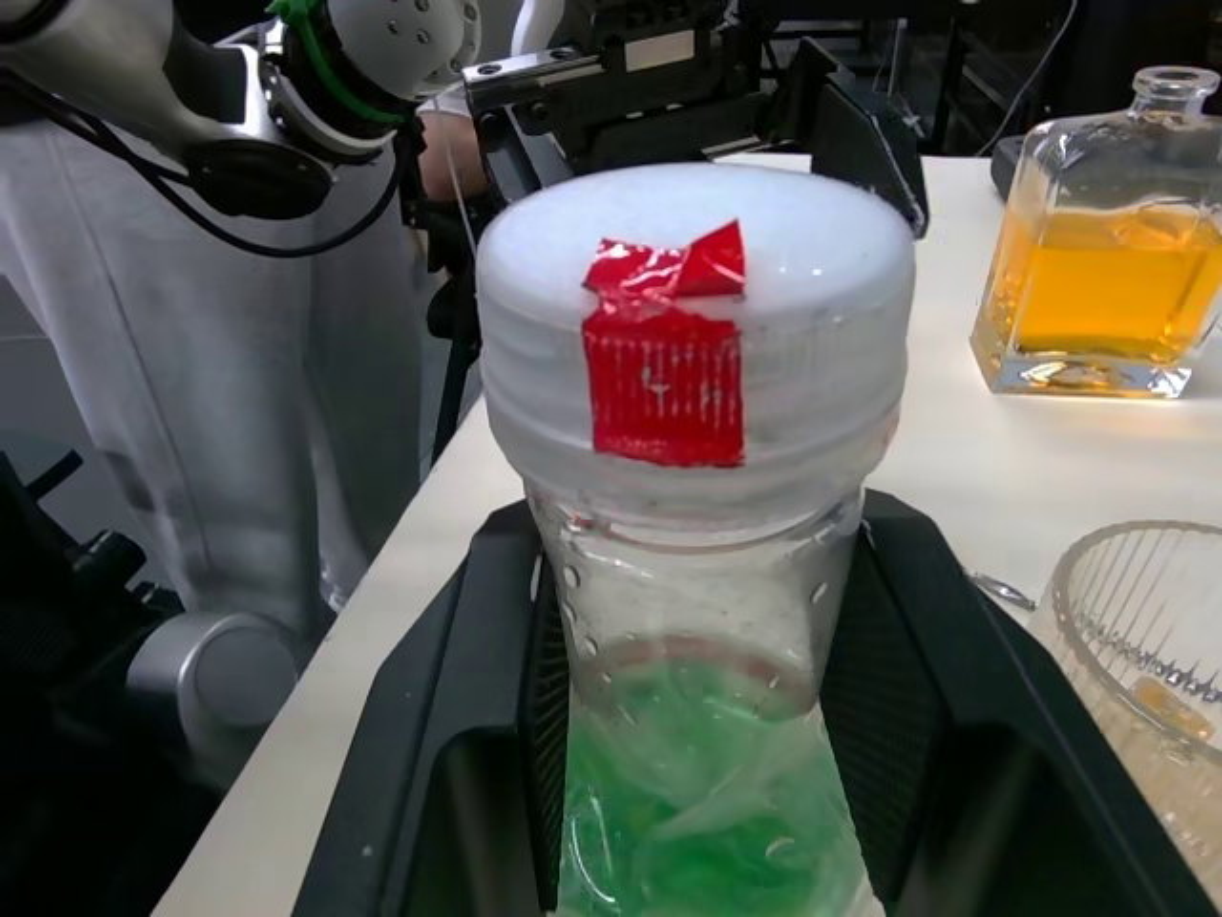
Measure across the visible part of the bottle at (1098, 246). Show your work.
Physical size ≈ 12.8 cm
Edges: (1093, 395), (1104, 114)
Apparent size = sqrt((1104 - 1093)^2 + (395 - 114)^2) = 281 px
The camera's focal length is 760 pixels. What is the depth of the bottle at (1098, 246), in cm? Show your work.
Depth = focal length * physical size / apparent size = 760 * 12.8 / 281 = 34.6 cm
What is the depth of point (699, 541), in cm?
6.5
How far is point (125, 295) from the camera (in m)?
0.591
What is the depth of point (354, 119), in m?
0.318
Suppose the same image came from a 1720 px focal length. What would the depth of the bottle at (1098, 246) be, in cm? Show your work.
Depth = focal length * physical size / apparent size = 1720 * 12.8 / 281 = 78.3 cm
